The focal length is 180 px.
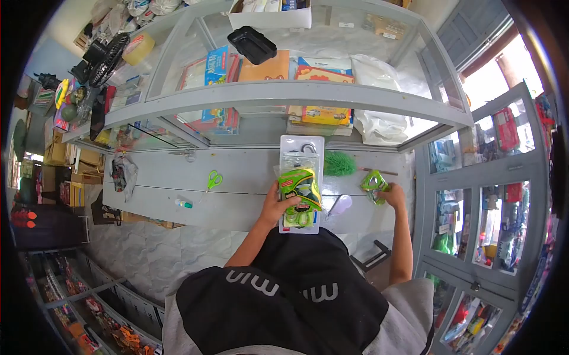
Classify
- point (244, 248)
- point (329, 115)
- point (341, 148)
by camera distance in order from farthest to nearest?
point (341, 148) → point (329, 115) → point (244, 248)

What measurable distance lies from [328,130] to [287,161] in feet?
0.806

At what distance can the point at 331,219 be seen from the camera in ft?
4.138

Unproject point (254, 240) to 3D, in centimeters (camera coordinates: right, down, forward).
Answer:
(-7.2, 15.3, 38.3)

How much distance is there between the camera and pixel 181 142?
650 millimetres

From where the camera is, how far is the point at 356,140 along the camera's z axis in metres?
0.614

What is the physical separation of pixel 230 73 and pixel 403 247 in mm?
753

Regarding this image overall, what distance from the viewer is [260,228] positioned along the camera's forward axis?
389 mm

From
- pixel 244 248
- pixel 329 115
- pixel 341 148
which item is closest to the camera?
pixel 244 248

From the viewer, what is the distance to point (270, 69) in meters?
0.580

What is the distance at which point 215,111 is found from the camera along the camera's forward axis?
484mm

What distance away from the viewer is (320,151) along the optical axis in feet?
1.391

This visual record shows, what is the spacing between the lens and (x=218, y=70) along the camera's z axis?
515 millimetres

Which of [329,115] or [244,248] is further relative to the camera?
[329,115]

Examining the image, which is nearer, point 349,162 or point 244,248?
point 244,248

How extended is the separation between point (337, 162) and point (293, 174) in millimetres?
243

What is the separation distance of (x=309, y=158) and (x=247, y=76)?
0.395 m

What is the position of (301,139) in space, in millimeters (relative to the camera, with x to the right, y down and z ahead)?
(36, -77, 422)

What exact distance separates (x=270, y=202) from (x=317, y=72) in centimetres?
49.1

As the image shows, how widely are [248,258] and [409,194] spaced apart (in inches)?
63.33

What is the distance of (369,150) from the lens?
614 millimetres

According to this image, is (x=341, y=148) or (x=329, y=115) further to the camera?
(x=341, y=148)

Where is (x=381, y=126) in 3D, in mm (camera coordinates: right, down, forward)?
(349, -171, 590)
